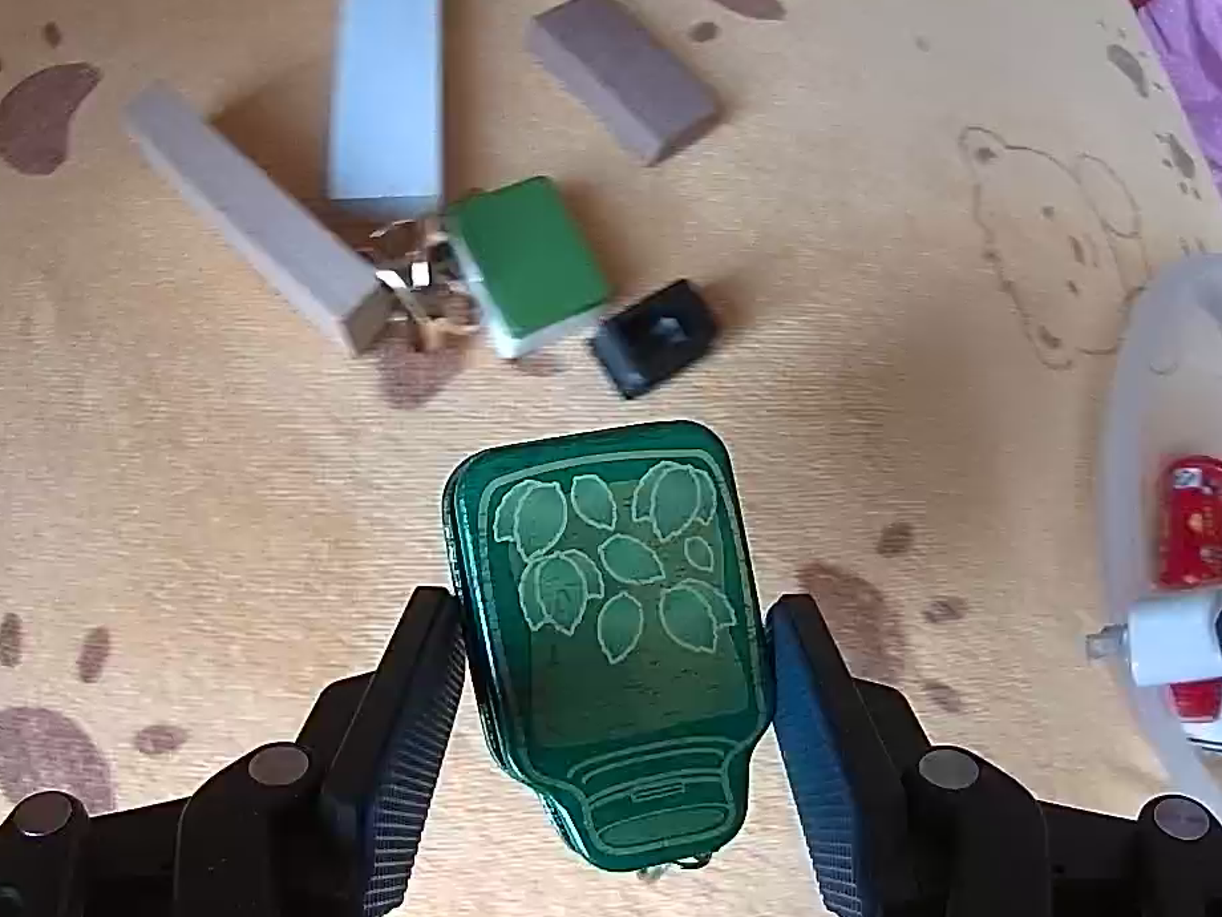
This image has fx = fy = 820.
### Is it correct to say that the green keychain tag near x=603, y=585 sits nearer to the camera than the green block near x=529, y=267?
yes

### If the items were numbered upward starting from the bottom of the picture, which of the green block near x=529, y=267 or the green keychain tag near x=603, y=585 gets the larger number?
the green block

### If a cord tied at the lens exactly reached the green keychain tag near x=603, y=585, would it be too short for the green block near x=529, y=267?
yes

